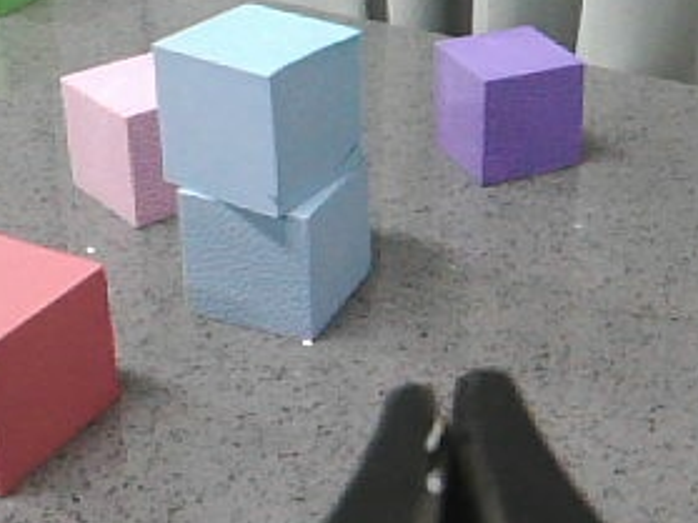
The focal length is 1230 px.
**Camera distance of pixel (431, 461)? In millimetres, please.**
Approx. 98 millimetres

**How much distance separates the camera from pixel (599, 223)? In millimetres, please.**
Approx. 598 millimetres

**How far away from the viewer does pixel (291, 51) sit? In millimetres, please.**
Approx. 476 millimetres

